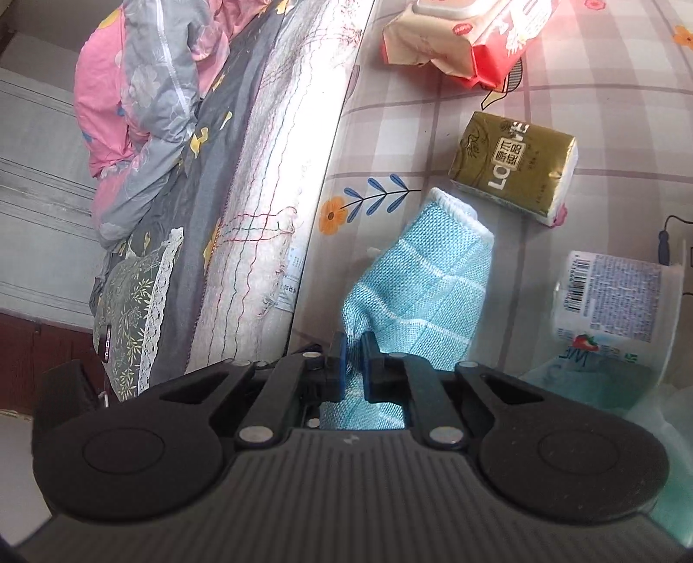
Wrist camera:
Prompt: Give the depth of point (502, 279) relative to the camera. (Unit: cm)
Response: roughly 18.8 centimetres

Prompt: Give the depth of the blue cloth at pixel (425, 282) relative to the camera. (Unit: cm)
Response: roughly 14.0 centimetres

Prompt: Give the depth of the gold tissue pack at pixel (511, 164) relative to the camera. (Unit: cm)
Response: roughly 16.8 centimetres

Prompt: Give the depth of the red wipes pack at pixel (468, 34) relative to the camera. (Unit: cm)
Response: roughly 17.6 centimetres

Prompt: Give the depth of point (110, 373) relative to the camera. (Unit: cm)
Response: roughly 44.8 centimetres

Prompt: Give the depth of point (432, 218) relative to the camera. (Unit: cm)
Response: roughly 14.0 centimetres

